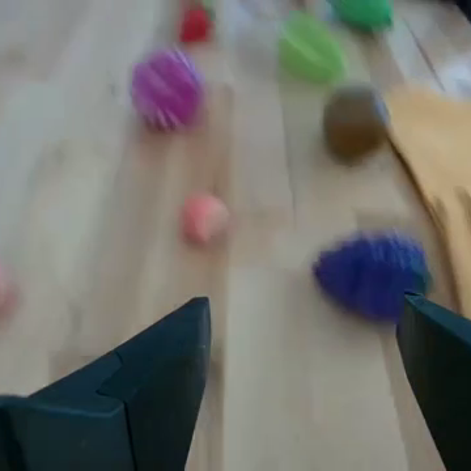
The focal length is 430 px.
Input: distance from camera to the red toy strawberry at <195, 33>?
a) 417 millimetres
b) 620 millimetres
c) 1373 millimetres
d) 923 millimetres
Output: a)
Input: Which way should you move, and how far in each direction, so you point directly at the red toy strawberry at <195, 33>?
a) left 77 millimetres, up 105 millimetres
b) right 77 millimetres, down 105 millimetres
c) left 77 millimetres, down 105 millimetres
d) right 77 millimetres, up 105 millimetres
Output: a)
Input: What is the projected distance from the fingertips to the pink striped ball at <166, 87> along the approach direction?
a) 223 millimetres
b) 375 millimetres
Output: a)
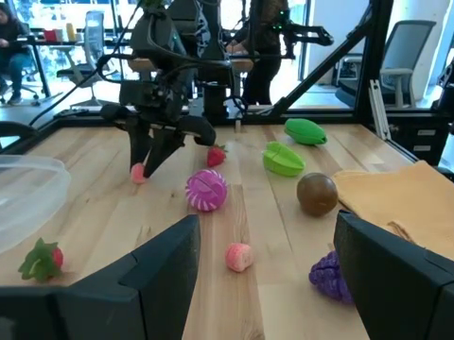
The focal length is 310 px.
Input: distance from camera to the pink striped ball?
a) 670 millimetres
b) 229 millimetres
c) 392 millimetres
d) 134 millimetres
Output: c)
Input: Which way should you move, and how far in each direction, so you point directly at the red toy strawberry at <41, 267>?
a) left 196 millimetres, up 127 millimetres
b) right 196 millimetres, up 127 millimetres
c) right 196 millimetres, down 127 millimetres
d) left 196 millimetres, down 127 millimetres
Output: d)
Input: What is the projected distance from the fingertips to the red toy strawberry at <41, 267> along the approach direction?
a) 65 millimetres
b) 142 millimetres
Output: b)
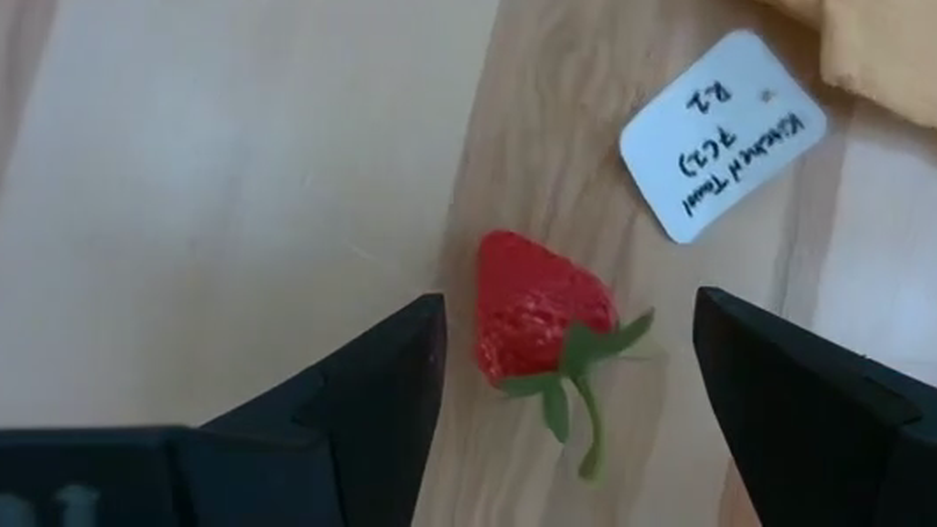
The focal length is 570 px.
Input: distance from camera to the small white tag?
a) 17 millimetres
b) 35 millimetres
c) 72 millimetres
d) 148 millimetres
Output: d)
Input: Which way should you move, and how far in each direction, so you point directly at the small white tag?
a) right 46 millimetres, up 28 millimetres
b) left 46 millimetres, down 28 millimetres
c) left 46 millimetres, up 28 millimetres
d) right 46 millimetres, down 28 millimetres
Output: a)
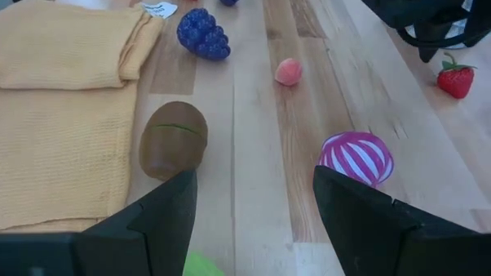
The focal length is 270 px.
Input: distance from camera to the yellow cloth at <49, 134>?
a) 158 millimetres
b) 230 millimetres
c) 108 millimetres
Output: b)
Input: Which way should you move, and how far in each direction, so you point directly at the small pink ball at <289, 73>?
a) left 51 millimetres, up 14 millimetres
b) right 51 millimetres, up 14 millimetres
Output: b)
